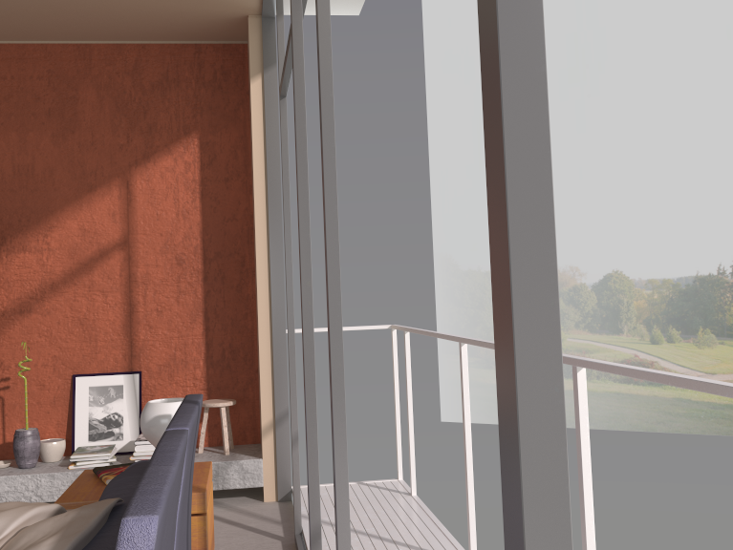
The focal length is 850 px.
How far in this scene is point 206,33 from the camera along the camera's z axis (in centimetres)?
587

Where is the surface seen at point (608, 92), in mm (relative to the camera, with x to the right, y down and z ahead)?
(6069, -4596, 21156)

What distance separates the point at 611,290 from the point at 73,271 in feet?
56.8

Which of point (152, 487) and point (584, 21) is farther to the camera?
point (584, 21)

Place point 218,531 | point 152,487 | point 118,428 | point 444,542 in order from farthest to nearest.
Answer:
1. point 118,428
2. point 218,531
3. point 444,542
4. point 152,487

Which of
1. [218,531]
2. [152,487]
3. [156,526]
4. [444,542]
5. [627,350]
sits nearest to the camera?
[156,526]

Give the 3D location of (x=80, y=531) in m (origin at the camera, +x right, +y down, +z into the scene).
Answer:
(-0.64, 0.57, 1.91)

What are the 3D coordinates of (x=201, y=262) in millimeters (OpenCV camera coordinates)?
(-1171, -92, 5991)

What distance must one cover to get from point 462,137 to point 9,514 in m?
21.8

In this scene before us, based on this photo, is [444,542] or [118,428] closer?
[444,542]

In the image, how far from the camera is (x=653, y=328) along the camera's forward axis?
20639 mm

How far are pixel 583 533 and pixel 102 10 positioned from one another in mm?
4370

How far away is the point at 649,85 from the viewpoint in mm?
20629

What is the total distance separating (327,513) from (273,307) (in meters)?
1.35

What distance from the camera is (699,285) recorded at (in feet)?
65.9

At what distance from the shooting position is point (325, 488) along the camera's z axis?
5.43 m

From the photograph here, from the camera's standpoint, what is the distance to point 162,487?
164 centimetres

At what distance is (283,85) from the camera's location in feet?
14.0

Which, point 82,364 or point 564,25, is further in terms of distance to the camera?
point 564,25

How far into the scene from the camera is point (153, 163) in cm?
596

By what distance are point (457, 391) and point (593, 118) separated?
26.6ft

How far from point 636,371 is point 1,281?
4862mm

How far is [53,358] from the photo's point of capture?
19.1 ft
